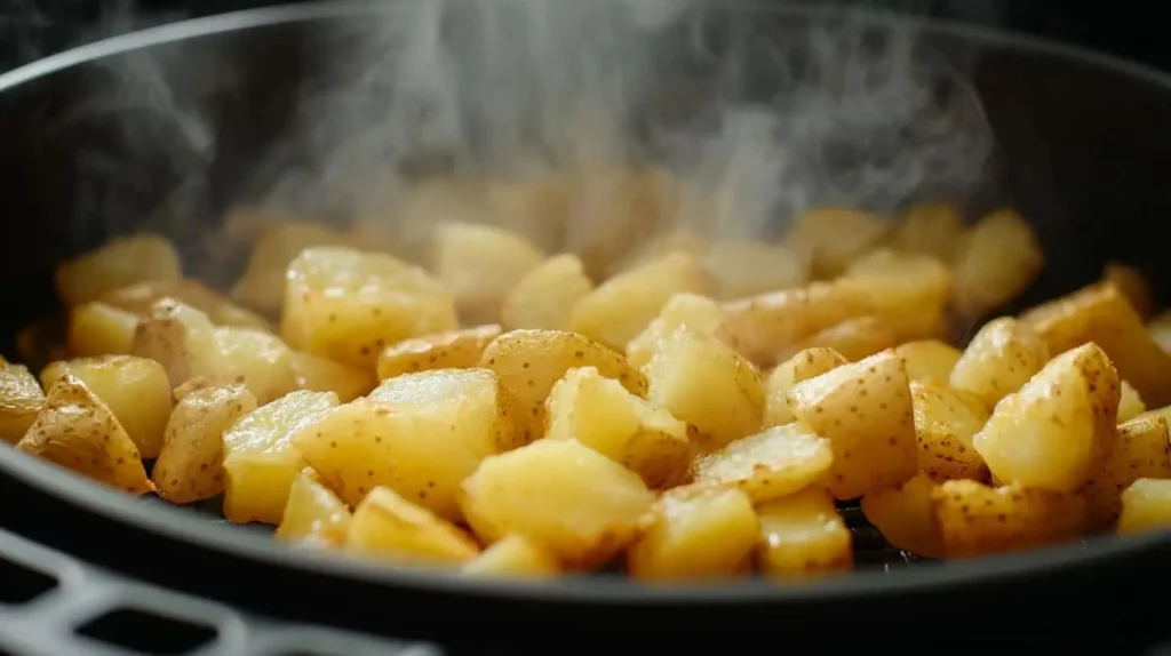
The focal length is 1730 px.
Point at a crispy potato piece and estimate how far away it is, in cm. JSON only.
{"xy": [558, 501], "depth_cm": 28.1}
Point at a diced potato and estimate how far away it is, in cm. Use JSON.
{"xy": [413, 438], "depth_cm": 30.5}
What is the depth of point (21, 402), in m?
0.337
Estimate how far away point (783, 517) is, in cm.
29.4
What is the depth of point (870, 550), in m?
0.342
